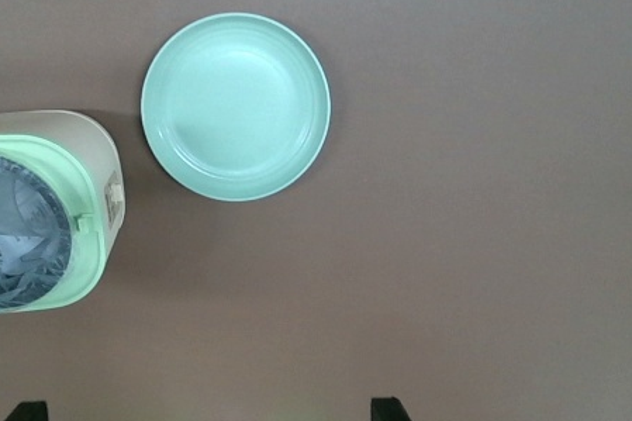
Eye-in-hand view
**Quick one: fingertip distance to the cooker near <4, 227>? A rough figure will do.**
34 cm.

